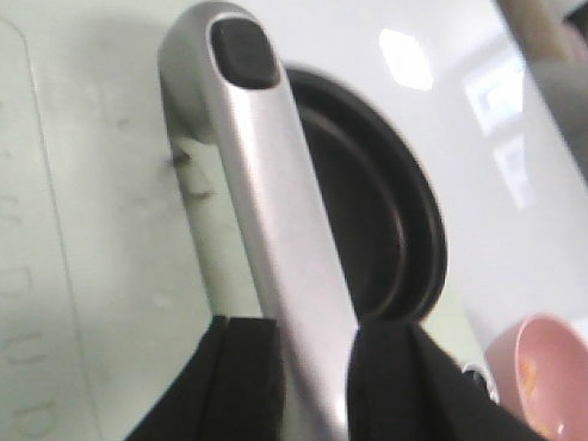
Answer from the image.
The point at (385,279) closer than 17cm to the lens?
No.
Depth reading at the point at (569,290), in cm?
62.8cm.
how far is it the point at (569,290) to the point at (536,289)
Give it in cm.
7.6cm.
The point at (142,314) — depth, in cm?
17.3cm.
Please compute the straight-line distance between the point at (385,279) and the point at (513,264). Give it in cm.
28.2cm.
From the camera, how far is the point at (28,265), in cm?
16.2cm.
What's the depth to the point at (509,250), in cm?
57.8cm.
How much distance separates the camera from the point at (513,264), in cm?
57.0cm.
